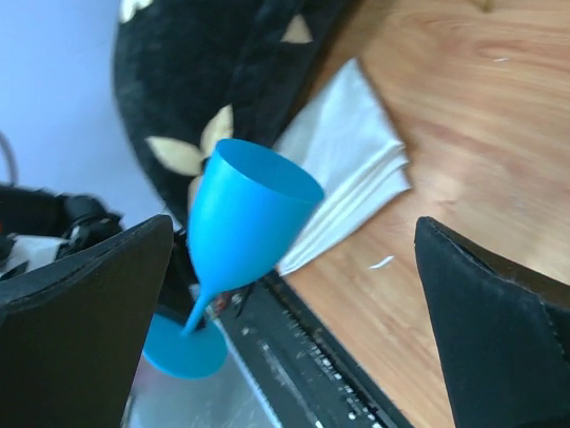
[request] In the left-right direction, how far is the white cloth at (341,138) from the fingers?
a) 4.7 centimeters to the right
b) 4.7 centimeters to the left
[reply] a
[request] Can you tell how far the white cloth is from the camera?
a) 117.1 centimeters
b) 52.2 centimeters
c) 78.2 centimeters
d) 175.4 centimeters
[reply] b
